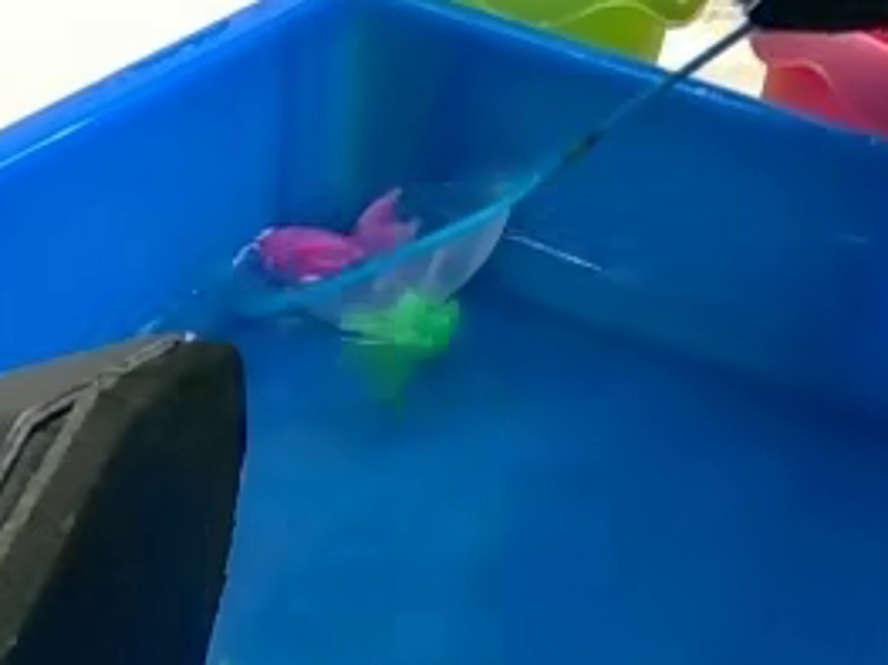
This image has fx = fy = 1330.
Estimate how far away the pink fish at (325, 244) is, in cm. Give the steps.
Physical span ≈ 3.5 cm
Endpoints: (262, 265), (400, 220)
Span in pixels = √((400 − 262)² + (265 − 220)²) = 145 px
Distance = focal length × physical span ÷ span in pixels = 1330 × 3.5 ÷ 145 = 32.1 cm
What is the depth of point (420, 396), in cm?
29.6
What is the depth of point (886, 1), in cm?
27.3
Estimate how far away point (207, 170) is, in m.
0.280
